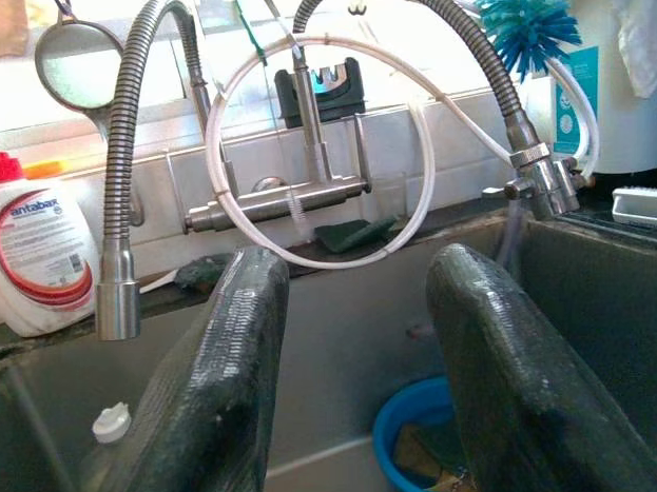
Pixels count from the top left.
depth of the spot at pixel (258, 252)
About 3.8in

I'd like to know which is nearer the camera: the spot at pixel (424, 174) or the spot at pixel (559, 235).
The spot at pixel (559, 235)

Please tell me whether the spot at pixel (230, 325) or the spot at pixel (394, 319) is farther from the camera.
The spot at pixel (394, 319)

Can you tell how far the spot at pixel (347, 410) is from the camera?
About 17.8in

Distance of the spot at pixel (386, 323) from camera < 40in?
Yes

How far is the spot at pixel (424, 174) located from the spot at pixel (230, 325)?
About 16.9in

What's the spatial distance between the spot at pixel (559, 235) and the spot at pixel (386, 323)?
About 7.4in

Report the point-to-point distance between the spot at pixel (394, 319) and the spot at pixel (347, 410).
About 4.4in

